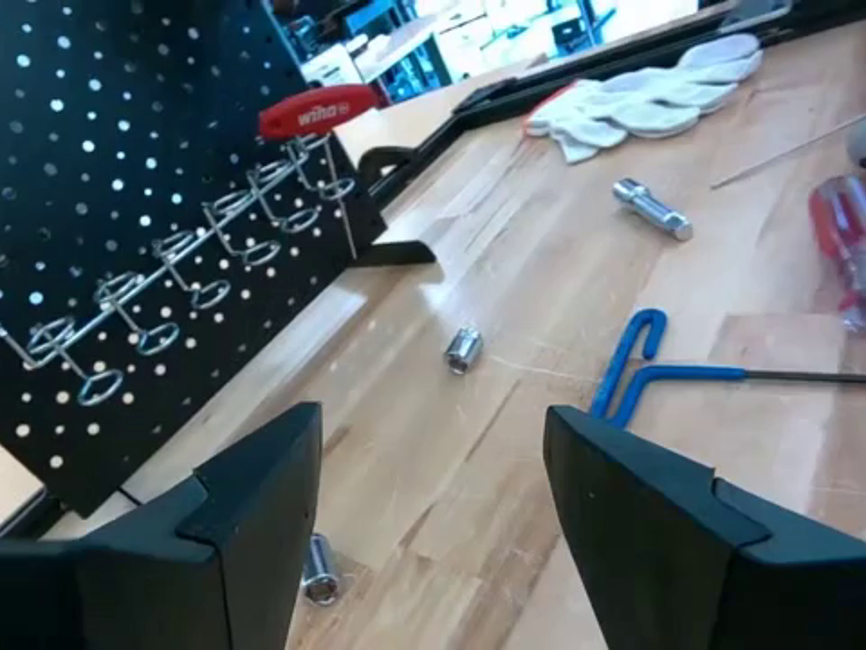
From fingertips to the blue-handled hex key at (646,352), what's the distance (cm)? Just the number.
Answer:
18.5
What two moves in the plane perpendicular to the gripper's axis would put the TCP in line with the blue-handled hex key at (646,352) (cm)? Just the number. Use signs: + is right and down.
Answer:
[10.8, 4.3]
